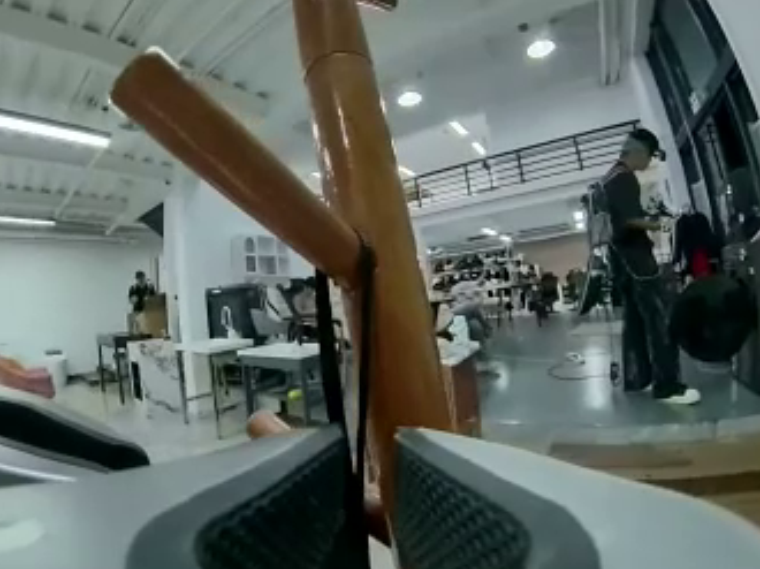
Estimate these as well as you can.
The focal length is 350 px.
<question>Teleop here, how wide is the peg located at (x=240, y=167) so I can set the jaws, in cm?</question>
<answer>1.8 centimetres.</answer>
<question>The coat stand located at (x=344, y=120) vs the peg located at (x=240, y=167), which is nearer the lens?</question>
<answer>The peg.</answer>
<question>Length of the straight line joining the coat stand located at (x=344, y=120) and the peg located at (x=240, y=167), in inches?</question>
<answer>2.3 inches.</answer>
